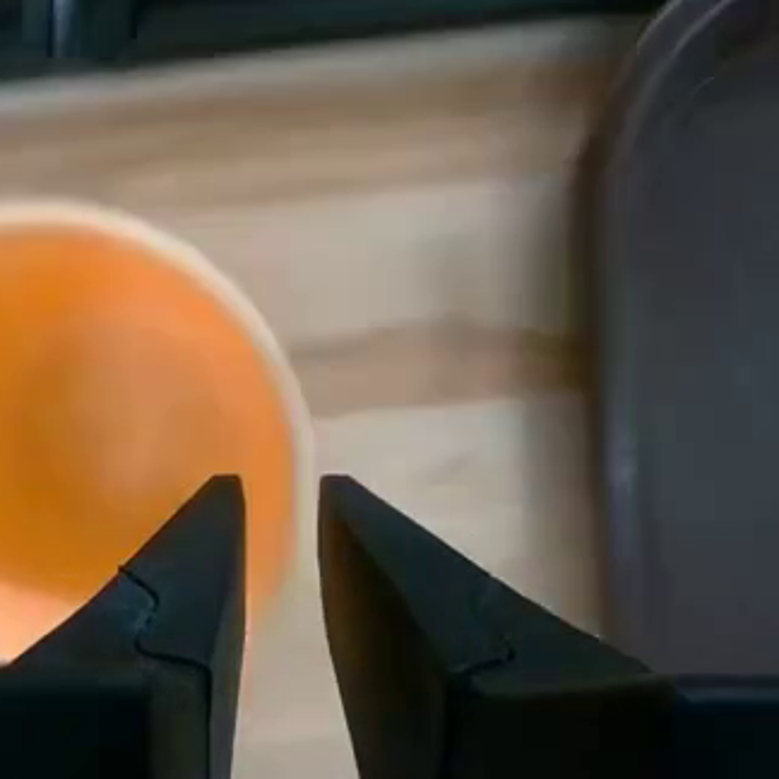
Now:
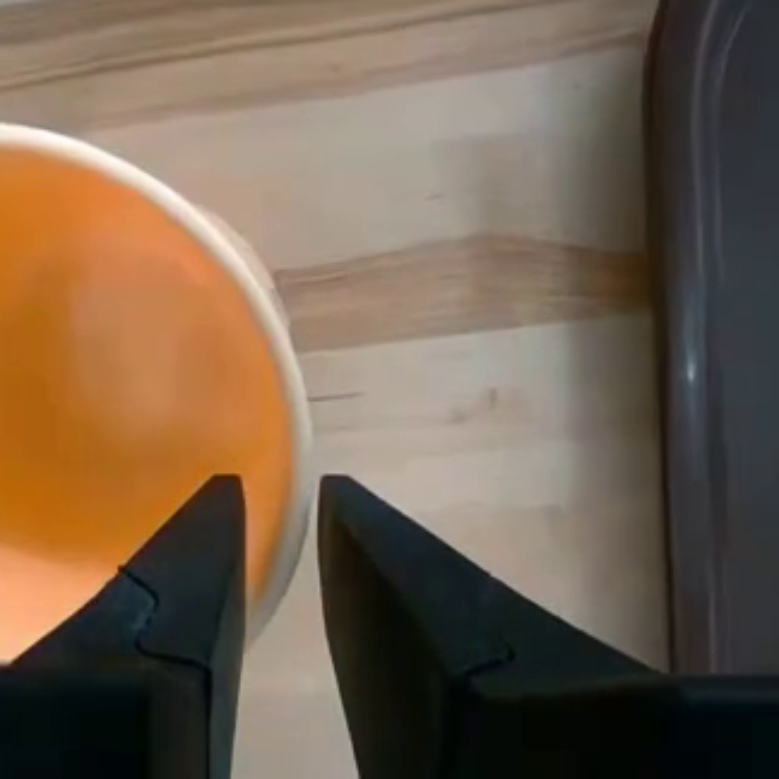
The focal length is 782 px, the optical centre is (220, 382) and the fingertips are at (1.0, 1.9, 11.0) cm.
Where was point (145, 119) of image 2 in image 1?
[164, 214]
